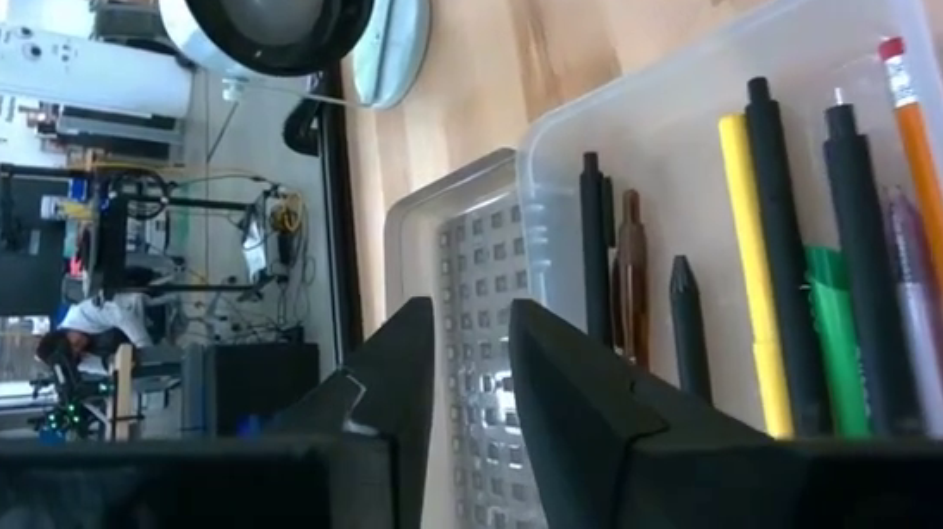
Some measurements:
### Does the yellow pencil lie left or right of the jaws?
Right

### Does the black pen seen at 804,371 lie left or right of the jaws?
Right

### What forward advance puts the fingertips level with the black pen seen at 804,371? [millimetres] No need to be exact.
42 mm

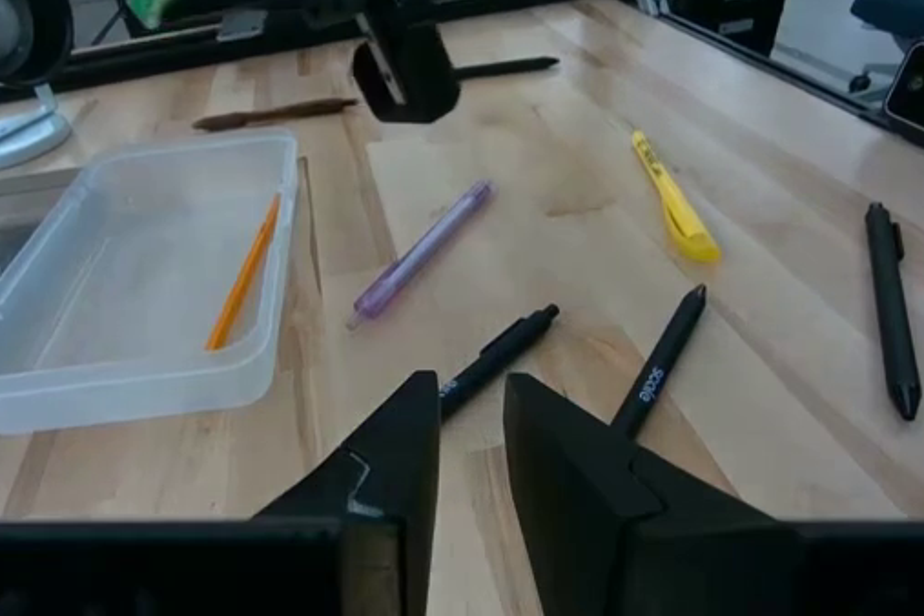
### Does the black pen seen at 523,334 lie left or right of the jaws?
Right

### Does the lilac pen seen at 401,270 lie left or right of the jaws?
Left

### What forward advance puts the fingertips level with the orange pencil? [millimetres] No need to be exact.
190 mm

